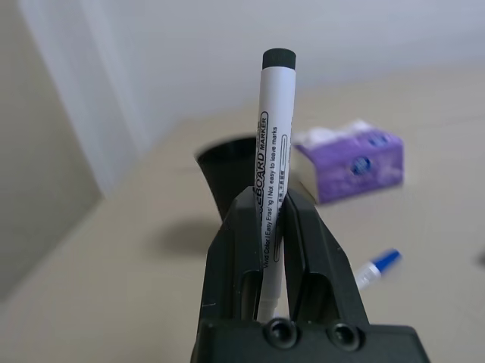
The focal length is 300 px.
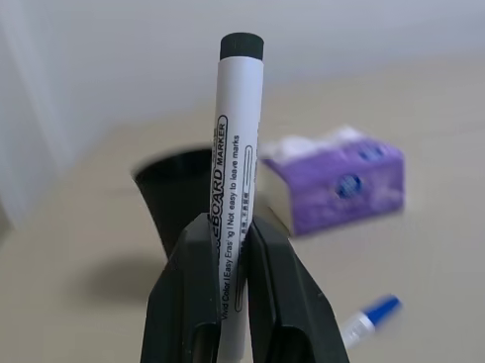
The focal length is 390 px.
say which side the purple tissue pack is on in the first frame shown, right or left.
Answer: right
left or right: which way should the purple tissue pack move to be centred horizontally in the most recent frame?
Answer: left
